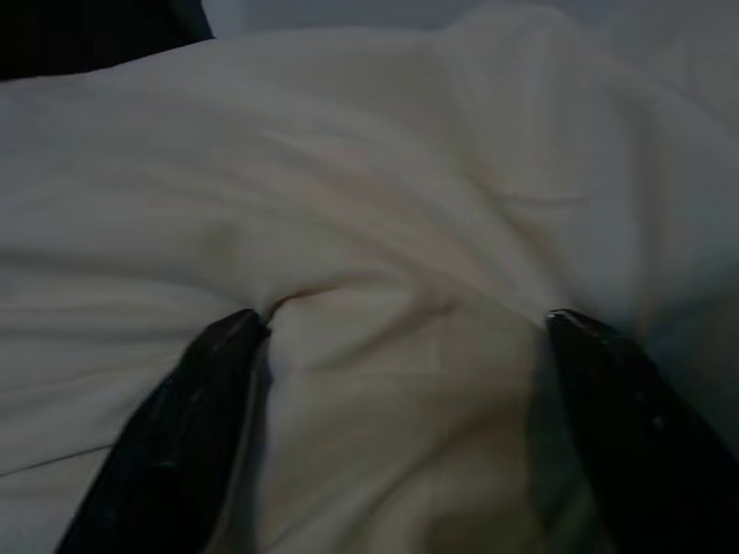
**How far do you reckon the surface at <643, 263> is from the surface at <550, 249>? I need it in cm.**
2 centimeters

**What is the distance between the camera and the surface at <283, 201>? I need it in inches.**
4 inches

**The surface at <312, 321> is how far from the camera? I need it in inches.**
4 inches

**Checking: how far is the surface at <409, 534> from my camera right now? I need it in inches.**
3 inches

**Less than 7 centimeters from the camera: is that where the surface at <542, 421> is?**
nope

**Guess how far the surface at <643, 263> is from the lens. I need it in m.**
0.10 meters

